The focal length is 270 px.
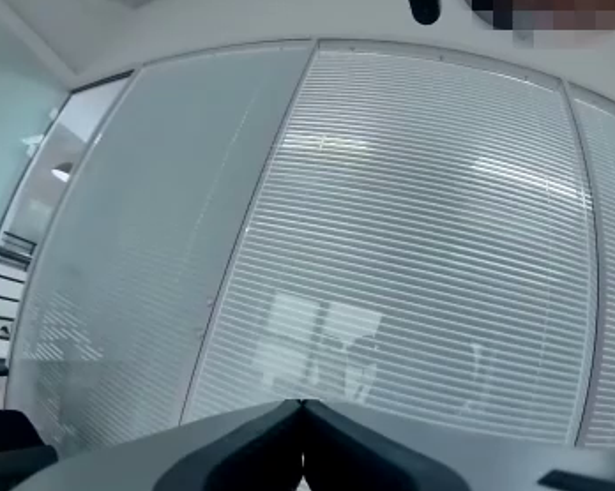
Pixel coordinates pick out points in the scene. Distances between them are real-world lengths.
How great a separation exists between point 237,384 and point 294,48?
1.403 metres

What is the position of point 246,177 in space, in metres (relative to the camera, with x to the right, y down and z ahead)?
(-0.207, -0.236, 0.897)

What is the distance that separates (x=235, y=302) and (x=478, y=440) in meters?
0.742

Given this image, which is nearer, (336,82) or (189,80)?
(336,82)

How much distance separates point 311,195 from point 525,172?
2.284 ft

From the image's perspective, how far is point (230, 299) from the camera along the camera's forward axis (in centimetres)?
75.2

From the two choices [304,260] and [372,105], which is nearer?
[304,260]

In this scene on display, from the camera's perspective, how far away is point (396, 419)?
0.553m

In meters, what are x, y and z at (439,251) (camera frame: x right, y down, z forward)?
(0.358, 0.012, 0.691)

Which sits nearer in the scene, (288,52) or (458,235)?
(458,235)

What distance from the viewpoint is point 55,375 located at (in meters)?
0.771

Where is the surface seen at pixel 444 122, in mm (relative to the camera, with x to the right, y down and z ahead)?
(467, -427, 837)

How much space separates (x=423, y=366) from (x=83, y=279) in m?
1.261

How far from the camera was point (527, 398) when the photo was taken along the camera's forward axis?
507mm

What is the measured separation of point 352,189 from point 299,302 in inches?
14.70

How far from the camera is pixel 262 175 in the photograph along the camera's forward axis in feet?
2.913

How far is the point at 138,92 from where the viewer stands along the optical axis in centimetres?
129.0

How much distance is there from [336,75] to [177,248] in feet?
2.987

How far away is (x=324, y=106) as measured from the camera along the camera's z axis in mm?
951

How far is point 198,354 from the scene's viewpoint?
0.707 meters

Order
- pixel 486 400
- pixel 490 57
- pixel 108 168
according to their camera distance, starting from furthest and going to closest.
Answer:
1. pixel 108 168
2. pixel 490 57
3. pixel 486 400

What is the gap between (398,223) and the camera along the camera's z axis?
74.0 cm

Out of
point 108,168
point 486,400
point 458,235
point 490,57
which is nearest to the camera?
point 486,400
